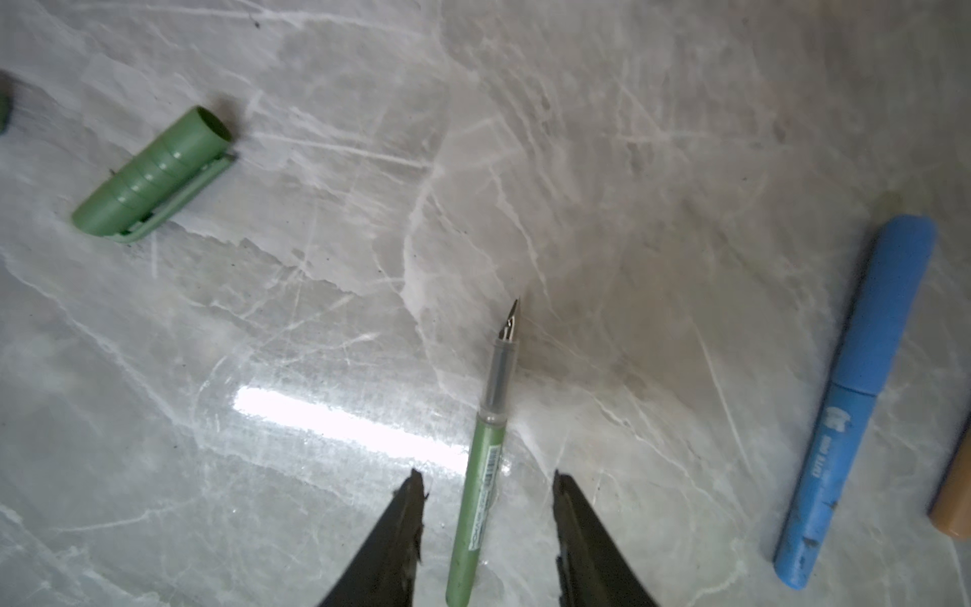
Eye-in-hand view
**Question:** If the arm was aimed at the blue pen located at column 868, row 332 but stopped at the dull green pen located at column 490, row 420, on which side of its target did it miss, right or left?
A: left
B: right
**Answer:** A

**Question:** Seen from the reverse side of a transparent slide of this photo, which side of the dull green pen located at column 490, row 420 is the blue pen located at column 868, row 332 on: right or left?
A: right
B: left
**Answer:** B

